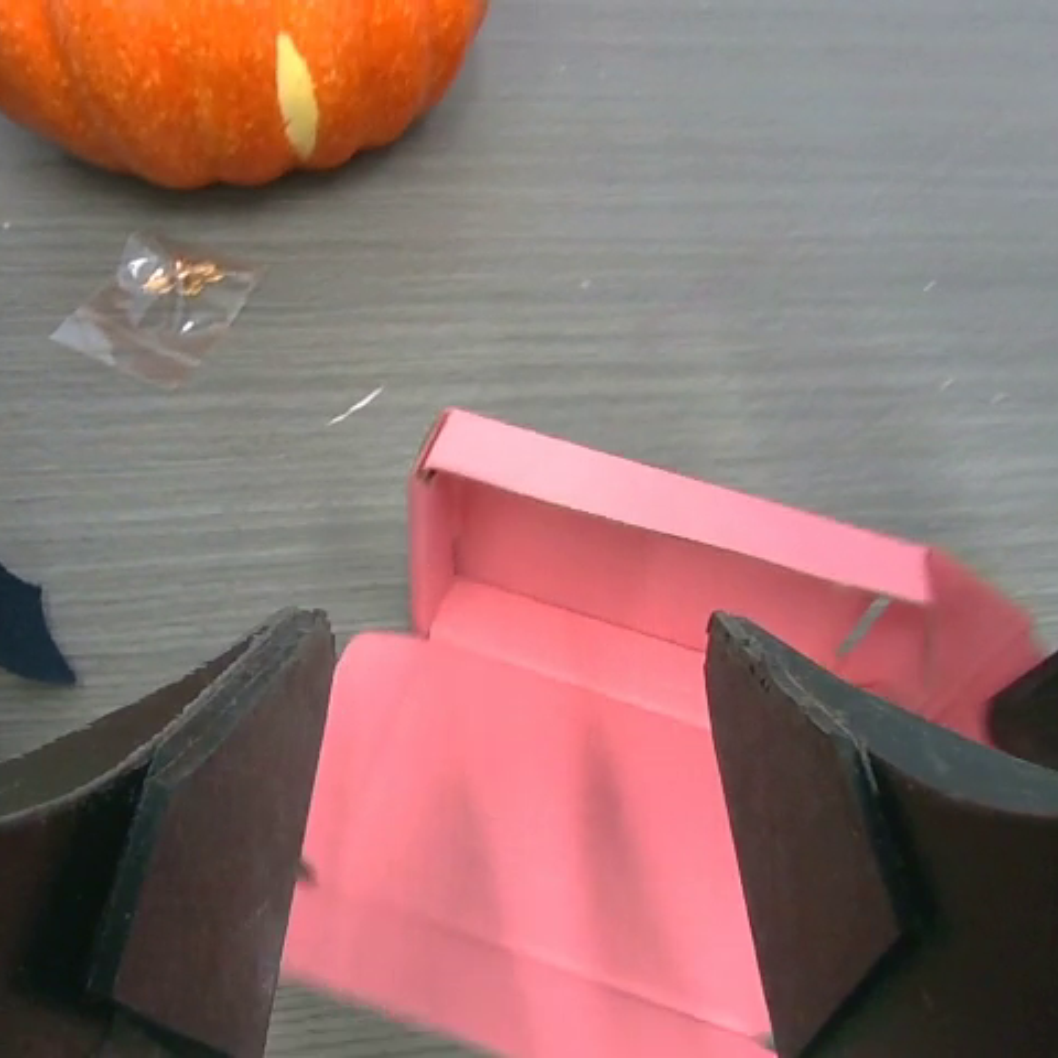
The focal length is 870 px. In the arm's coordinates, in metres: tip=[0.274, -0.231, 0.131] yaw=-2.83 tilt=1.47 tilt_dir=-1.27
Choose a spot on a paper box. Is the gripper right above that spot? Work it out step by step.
Paper box: at (523, 860)
Going straight down, the gripper lands at: (488, 814)
Error right in the picture ≈ 0.010 m
Error up in the picture ≈ -0.013 m
Picture right, in the arm's axes = (cos(yaw), sin(yaw)) = (cos(-2.83), sin(-2.83)) = (-0.952, -0.307)
Picture up, in the arm's axes = (-sin(yaw), cos(yaw)) = (0.307, -0.952)
Move = error right × picture right + error up × picture up = 0.010 × (-0.952, -0.307) + (-0.013) × (0.307, -0.952) = (-0.014, 0.009) m
New position = tip + move = (0.274, -0.231) + (-0.014, 0.009) = (0.260, -0.222) m
Distance to move = √((-0.014)² + 0.009²) = 0.017 m
Lined up (within 0.02 m)? 0.017 < 0.02, so yes
